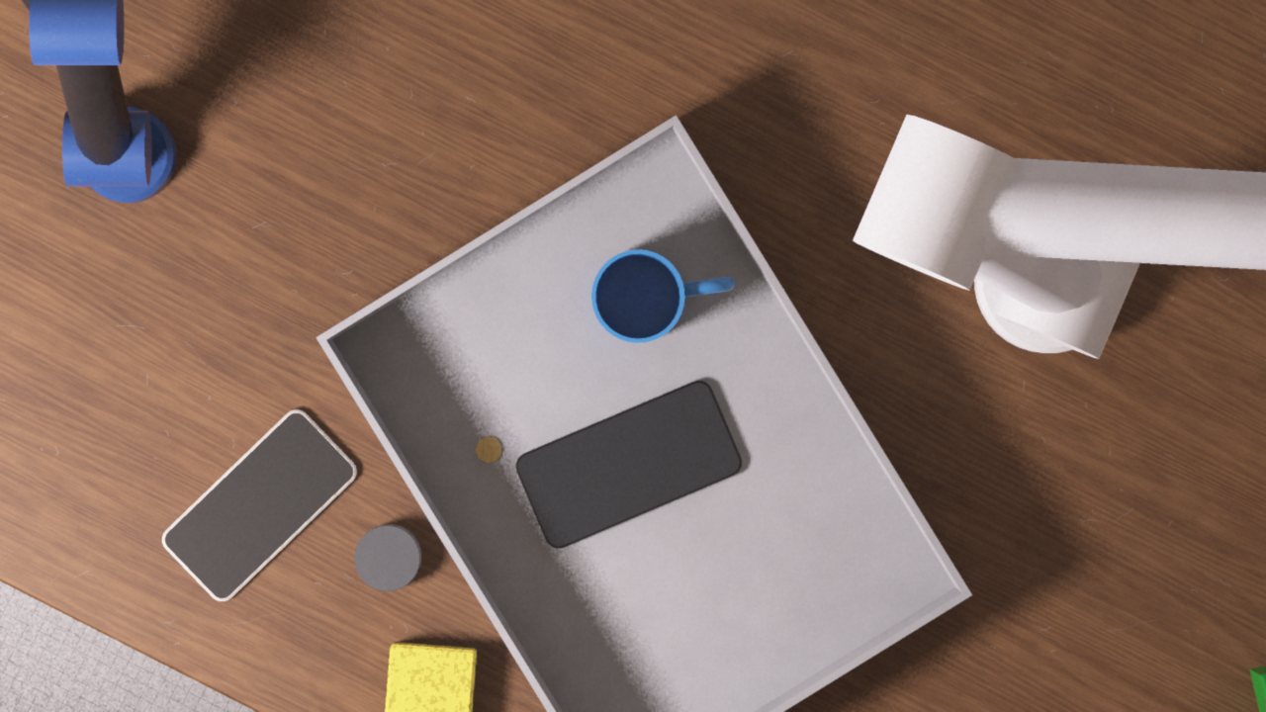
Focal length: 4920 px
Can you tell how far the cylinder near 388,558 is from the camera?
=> 3.54 metres.
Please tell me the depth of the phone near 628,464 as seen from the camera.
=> 3.55 metres.
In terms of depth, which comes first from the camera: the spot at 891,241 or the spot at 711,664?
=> The spot at 891,241.
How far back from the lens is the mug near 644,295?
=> 3.56 metres.
